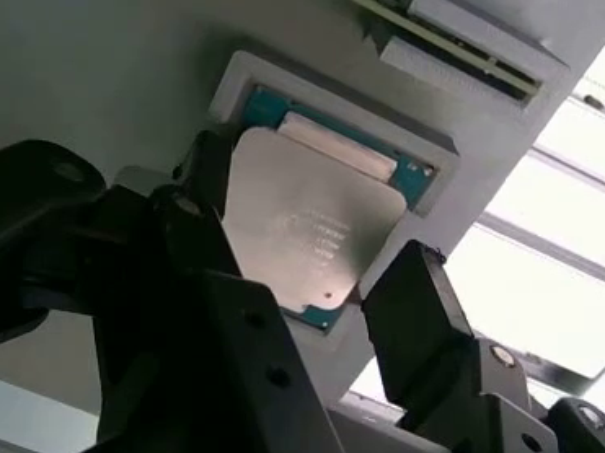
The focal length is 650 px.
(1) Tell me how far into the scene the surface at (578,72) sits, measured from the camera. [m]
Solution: 0.153 m
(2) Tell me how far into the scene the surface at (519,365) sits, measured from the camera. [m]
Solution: 0.121 m
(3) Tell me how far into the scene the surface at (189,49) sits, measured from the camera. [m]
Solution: 0.151 m
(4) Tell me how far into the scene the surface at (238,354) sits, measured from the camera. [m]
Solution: 0.077 m
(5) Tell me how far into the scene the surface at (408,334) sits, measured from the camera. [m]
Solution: 0.135 m
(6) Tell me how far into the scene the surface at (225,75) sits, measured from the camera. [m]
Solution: 0.142 m
